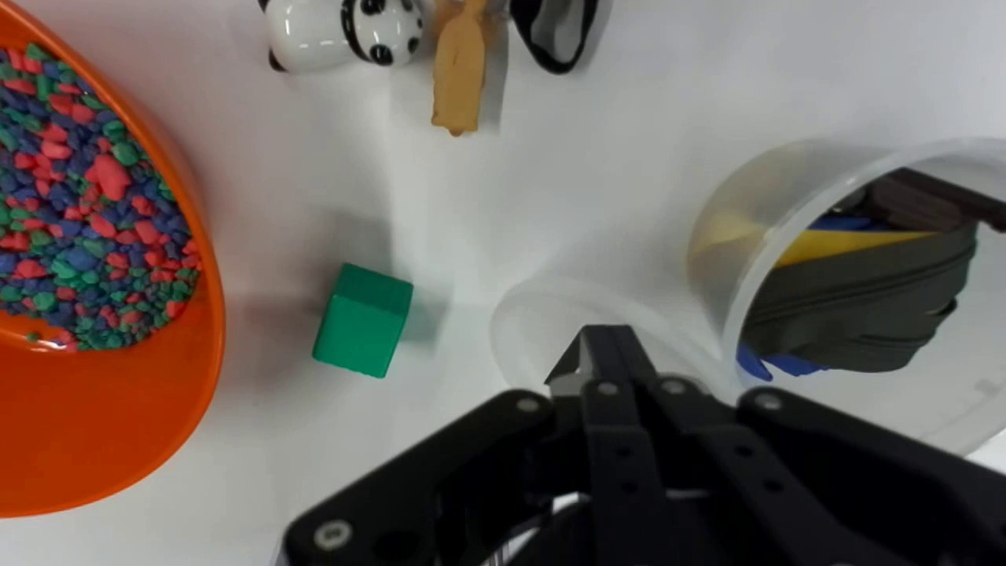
The longest side of the green block is approximately 39mm.
A grasp on the green block requires a jaw opening of about 28mm.
The 3D distance between the green block at <372, 297> and the panda figurine at <326, 32> comes to 91mm.
